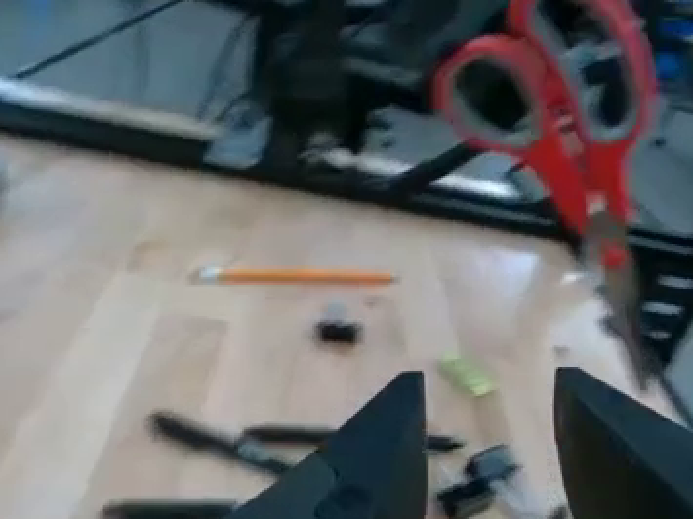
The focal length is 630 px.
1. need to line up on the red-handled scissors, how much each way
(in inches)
1.8 in right / 0.9 in up
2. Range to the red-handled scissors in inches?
approximately 9.7 in
